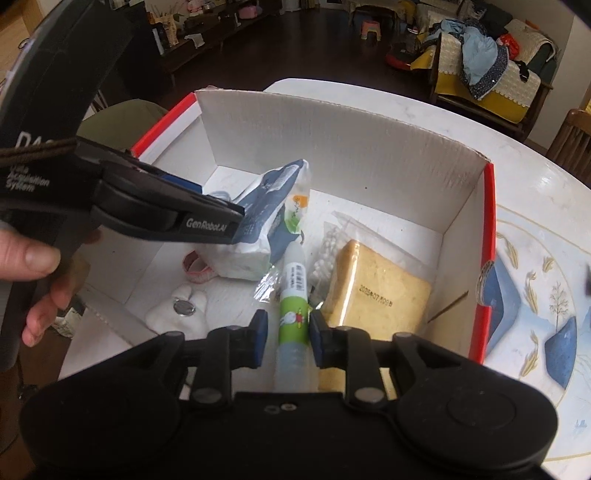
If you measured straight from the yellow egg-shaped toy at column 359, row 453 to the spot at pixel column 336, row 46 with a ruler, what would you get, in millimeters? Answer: There isn't a yellow egg-shaped toy in this view.
